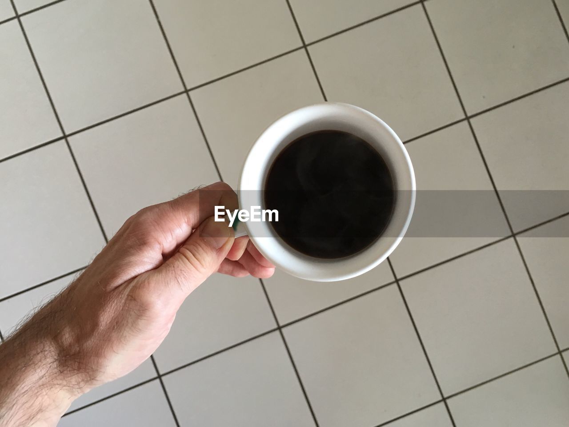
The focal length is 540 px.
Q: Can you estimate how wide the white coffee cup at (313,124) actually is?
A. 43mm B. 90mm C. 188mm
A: B
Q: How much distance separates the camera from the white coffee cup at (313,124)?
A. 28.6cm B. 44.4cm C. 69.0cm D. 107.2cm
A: A
